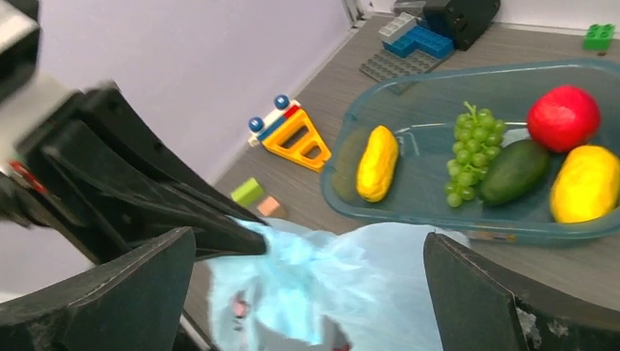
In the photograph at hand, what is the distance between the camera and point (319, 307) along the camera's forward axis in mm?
226

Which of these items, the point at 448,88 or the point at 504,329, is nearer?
the point at 504,329

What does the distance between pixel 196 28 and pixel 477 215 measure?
578 mm

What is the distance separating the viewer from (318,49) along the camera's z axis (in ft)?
3.166

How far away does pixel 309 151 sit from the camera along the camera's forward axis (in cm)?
71.8

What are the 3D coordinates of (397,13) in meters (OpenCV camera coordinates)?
(0.176, -0.325, 0.837)

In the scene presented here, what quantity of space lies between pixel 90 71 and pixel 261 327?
23.35 inches

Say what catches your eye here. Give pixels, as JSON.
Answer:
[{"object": "bag", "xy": [364, 326]}]

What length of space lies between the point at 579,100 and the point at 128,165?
491 mm

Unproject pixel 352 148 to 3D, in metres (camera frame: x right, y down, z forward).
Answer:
(0.062, -0.040, 0.610)

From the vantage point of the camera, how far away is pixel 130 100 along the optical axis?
72.1cm

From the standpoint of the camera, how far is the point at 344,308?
205mm

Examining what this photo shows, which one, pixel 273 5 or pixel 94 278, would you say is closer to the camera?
pixel 94 278

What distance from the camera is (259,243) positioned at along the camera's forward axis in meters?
0.234

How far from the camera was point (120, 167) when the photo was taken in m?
0.212

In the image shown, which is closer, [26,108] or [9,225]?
[26,108]

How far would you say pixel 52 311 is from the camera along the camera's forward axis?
77 millimetres

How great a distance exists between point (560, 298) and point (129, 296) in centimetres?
10.0
